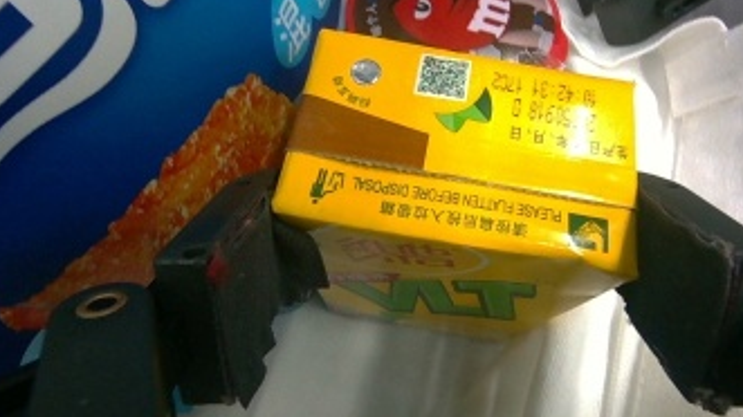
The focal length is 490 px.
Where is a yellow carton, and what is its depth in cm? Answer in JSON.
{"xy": [459, 180], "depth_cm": 8.2}
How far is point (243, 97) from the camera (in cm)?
9.8
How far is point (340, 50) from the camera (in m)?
0.091
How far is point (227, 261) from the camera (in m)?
0.067
